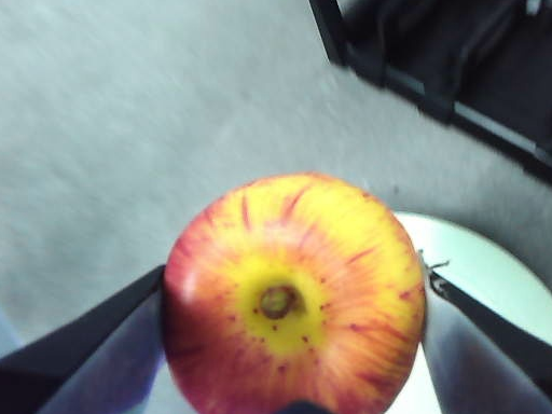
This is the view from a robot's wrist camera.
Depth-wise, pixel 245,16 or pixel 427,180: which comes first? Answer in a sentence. Of the two, pixel 245,16 and pixel 427,180, the one nearest the camera is pixel 427,180.
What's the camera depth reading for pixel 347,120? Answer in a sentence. Measured from the camera, pixel 347,120 is 13.9 inches away.
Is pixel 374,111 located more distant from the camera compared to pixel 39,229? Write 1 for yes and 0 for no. 0
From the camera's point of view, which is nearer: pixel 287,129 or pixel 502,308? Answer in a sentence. For pixel 287,129 versus pixel 502,308, closer to the camera is pixel 502,308.
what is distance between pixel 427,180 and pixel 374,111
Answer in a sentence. Pixel 374,111 lies at a distance from pixel 427,180 of about 2.6 inches.
